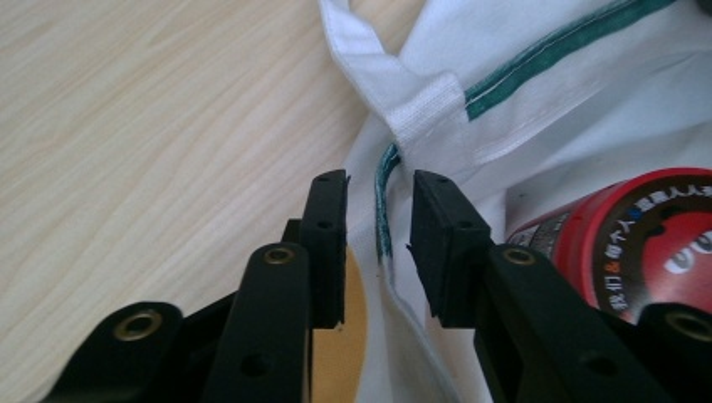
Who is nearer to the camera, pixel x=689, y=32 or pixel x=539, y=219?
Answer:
Pixel x=539, y=219.
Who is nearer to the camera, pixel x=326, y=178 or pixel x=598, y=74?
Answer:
Pixel x=326, y=178.
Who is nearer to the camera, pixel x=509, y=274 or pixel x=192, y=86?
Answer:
Pixel x=509, y=274.
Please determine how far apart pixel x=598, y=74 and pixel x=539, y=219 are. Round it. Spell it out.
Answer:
Three inches.
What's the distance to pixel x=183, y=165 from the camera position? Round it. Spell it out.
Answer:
Eight inches.
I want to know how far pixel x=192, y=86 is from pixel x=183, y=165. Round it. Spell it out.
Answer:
Two inches.
